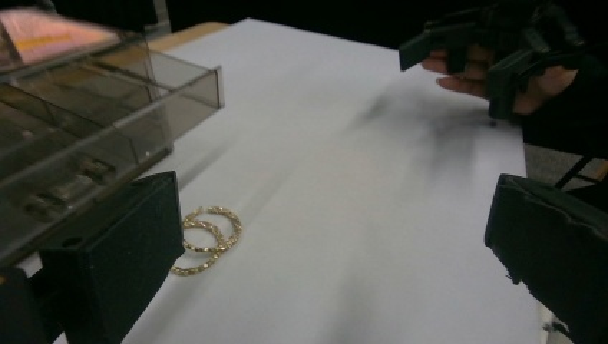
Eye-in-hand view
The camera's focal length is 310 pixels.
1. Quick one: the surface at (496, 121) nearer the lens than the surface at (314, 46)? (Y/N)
Y
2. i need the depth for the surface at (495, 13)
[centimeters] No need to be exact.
29 centimeters
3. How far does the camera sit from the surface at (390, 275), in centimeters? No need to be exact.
21 centimeters
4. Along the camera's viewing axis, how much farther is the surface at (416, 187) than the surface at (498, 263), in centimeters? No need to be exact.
6 centimeters
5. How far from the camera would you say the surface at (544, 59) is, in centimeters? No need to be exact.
24 centimeters
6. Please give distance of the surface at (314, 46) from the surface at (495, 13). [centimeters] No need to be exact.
29 centimeters
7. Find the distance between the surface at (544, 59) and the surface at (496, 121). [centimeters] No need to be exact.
14 centimeters
